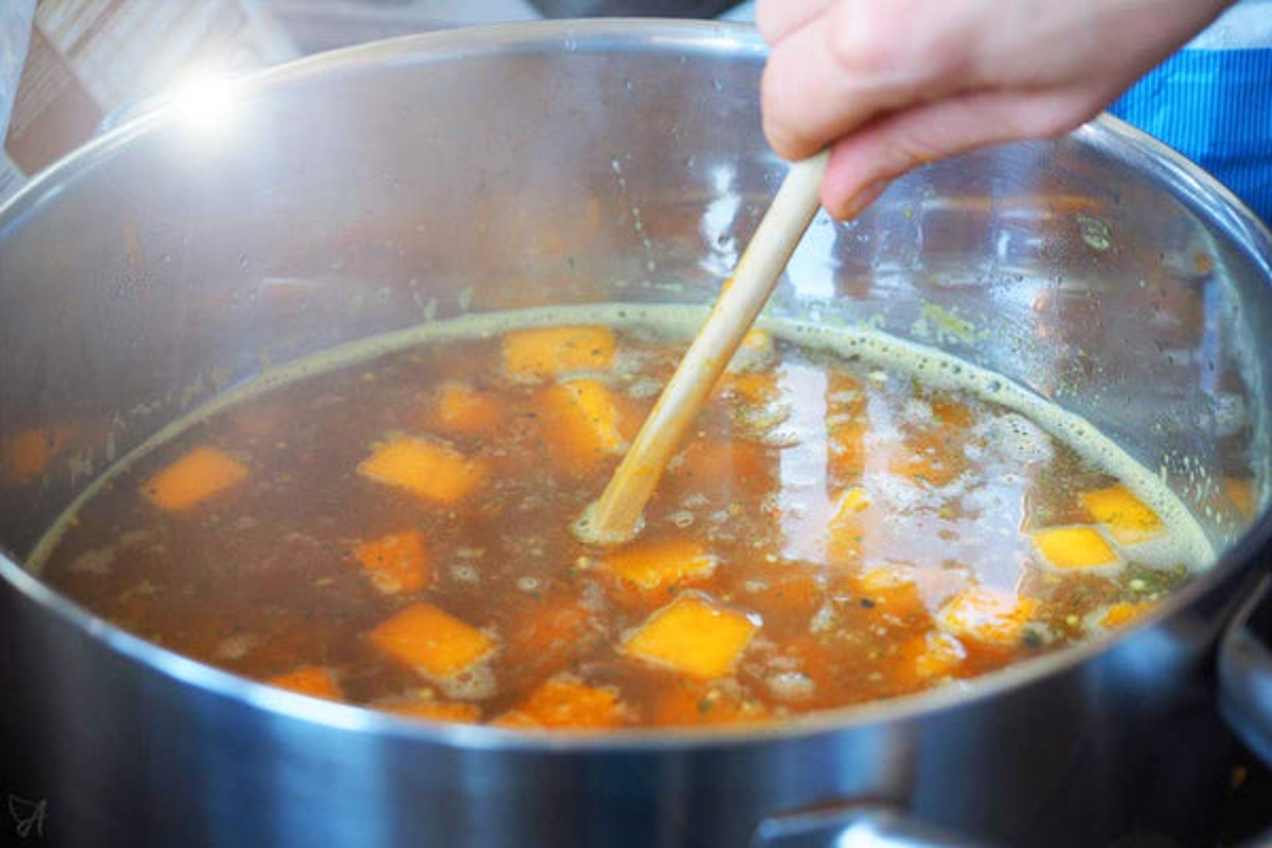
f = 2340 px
Estimate the orange vegetable cube at (x=692, y=637)'s real width, not how big it looks in the image. Report lengths in millimeters.

21 mm

Depth estimate for the wooden spoon at (x=707, y=359), please. Report lengths in millimeters.

561 mm

Now find how far the orange vegetable cube at (x=692, y=637) is from the wooden spoon at (x=707, y=359). Report lengths in millimeters.

68 mm

How much distance separates the camera from the orange vegetable cube at (x=692, y=637)? Report lengths in millimeters.

567 mm

Give me the longest visible dimension of the orange vegetable cube at (x=692, y=637). Report lengths in millimeters.

32 mm

